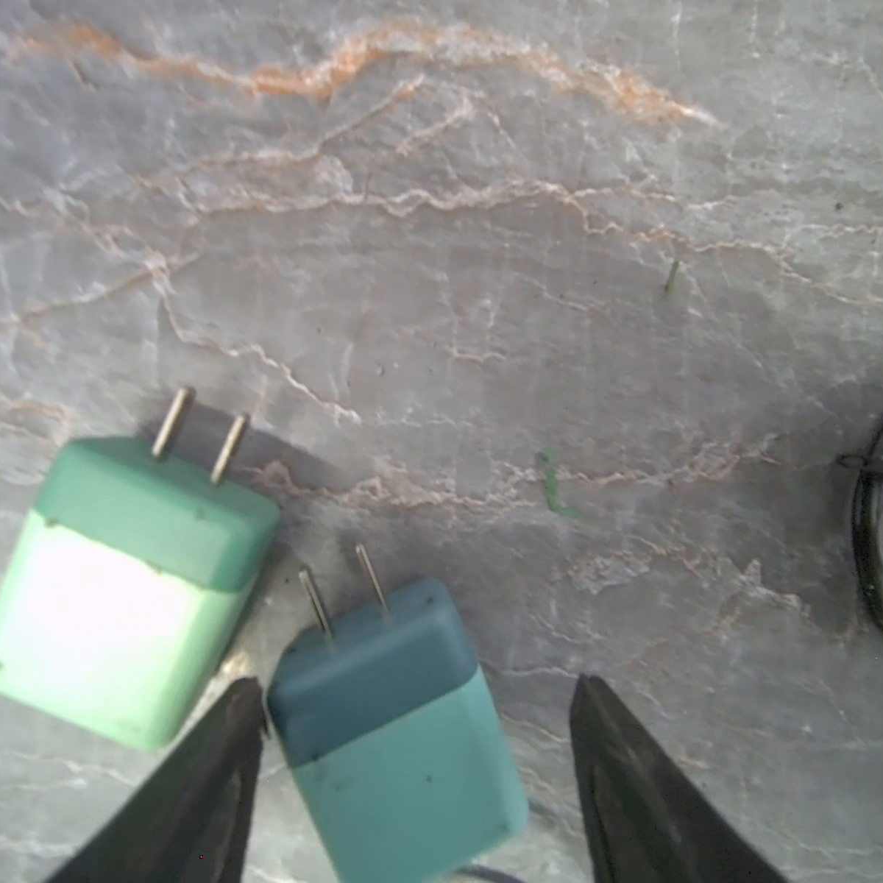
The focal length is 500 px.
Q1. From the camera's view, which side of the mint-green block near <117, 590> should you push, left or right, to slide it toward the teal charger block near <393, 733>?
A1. left

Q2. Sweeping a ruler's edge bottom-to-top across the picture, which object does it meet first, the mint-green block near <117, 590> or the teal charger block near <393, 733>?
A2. the teal charger block

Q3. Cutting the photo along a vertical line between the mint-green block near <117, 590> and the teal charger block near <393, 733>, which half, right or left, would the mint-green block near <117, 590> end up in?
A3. left

